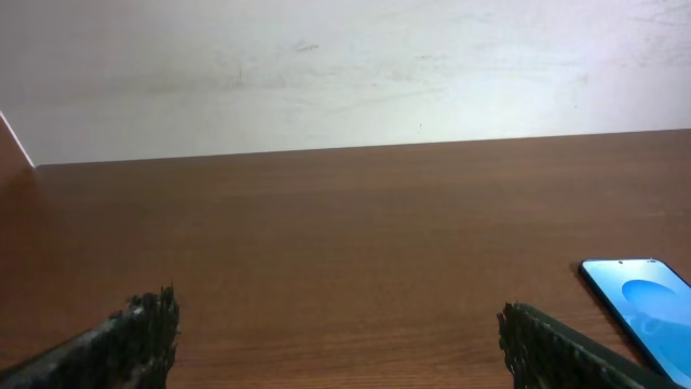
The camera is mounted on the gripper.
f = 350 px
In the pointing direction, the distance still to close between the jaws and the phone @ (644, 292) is 164 millimetres.
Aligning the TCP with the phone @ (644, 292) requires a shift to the right.
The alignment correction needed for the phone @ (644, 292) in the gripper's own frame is 260 millimetres right and 136 millimetres down.
